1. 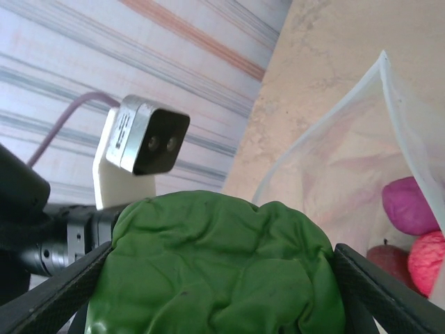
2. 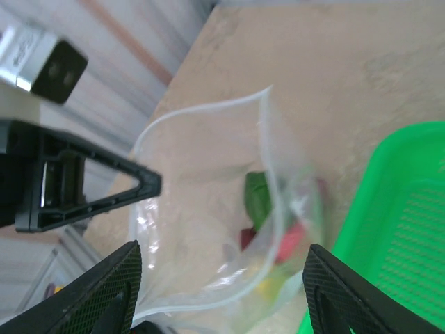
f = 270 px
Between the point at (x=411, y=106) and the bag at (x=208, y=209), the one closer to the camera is the point at (x=411, y=106).
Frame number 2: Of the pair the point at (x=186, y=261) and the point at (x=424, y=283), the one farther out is the point at (x=186, y=261).
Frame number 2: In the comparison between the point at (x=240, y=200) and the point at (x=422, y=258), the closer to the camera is the point at (x=422, y=258).
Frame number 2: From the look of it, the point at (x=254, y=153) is 0.51 m from the camera.
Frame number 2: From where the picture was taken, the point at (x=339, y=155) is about 0.44 m away.
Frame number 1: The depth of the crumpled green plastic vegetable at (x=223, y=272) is 0.08 m.
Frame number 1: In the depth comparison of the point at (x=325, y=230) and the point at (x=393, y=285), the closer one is the point at (x=393, y=285).
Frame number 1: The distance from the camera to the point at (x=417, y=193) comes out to 0.31 m.
